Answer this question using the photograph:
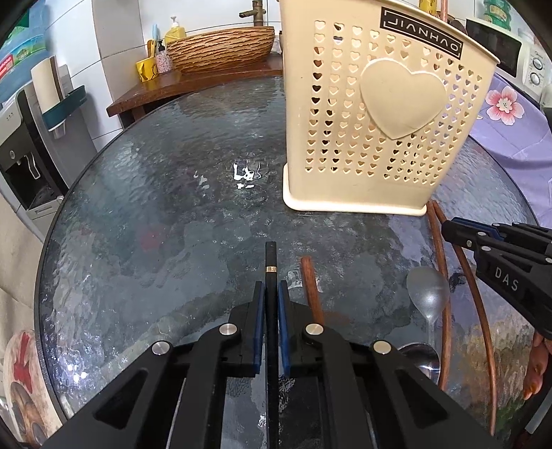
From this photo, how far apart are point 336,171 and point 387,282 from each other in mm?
84

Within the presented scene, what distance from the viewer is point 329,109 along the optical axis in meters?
0.105

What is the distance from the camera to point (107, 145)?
0.922ft

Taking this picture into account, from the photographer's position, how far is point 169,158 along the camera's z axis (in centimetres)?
23.1

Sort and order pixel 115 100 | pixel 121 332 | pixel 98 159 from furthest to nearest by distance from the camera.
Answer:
pixel 115 100, pixel 98 159, pixel 121 332

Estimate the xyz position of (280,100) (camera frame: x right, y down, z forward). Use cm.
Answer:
(0.9, -21.7, 34.1)

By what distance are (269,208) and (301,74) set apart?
107 millimetres

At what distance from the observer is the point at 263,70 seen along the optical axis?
0.518 m

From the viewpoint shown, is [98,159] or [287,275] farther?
[98,159]

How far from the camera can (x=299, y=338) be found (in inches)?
2.90

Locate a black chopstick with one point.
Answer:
[271, 262]

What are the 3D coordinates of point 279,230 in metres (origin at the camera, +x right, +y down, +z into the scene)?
(0.002, 0.005, 0.161)

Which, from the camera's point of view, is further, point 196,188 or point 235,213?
point 196,188

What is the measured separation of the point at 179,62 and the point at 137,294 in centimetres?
72.7

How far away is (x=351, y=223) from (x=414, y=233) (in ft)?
0.192

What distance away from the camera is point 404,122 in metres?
0.103

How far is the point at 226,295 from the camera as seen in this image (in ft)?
0.424

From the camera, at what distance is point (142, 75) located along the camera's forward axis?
0.626 metres

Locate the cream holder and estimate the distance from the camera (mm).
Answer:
(376,126), 110 mm
